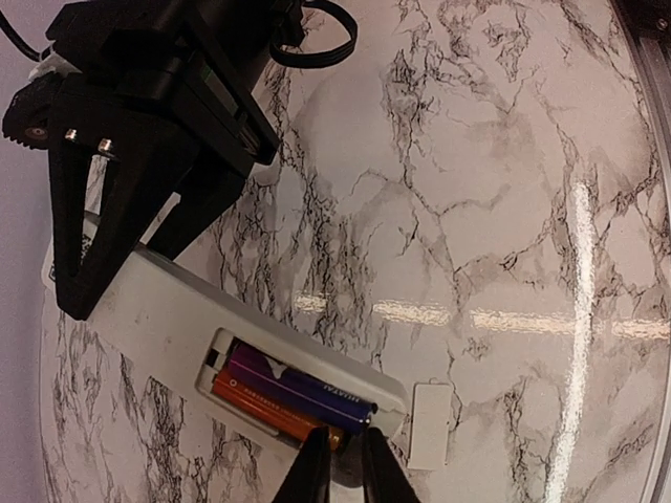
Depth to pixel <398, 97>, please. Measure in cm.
approximately 26.5 centimeters
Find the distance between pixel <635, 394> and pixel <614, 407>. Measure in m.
approximately 0.018 meters
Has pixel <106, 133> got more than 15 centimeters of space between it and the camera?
no
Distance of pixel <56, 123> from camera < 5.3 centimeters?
no
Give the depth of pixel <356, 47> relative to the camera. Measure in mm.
approximately 288 millimeters
